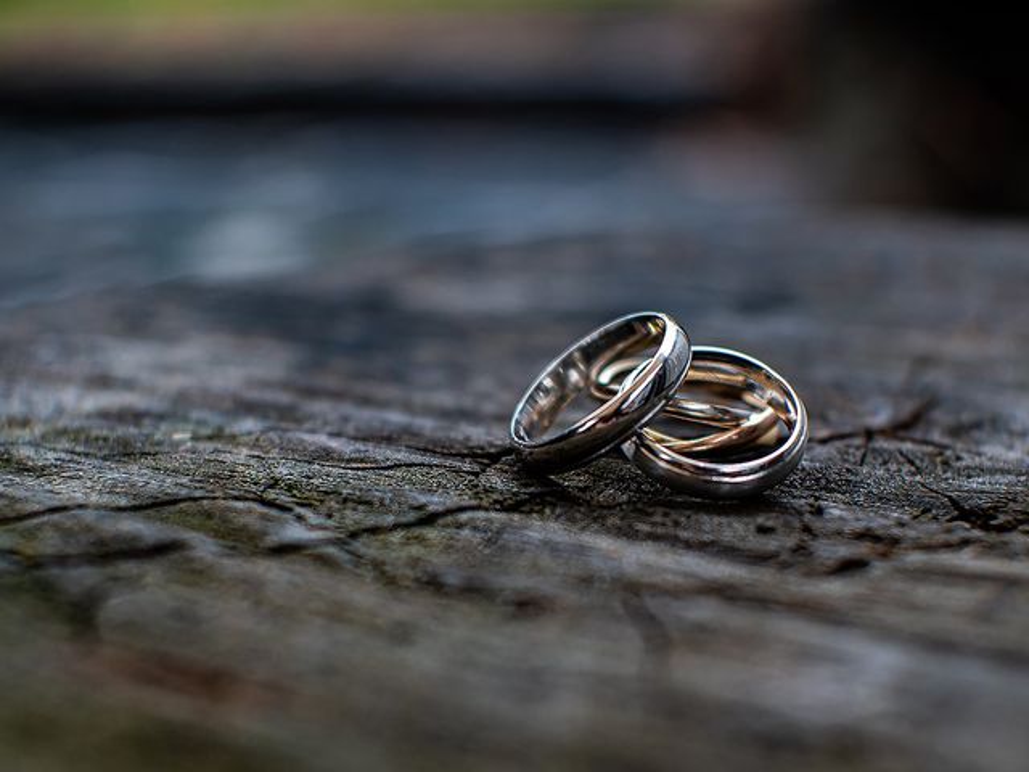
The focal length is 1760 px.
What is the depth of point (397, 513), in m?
0.18
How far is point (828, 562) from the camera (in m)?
0.17
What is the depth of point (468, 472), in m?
0.20
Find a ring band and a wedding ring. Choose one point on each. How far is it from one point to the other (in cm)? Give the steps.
Ring band: at (614, 407), depth ≈ 18.9 cm
Wedding ring: at (733, 472), depth ≈ 18.7 cm
Difference across the image ≈ 1.4 cm
Depth difference = 18.9 - 18.7 = 0.2 cm
Straight-line distance = √(difference across the image² + depth difference²) = √(1.4² + 0.2²) = 1.4 cm
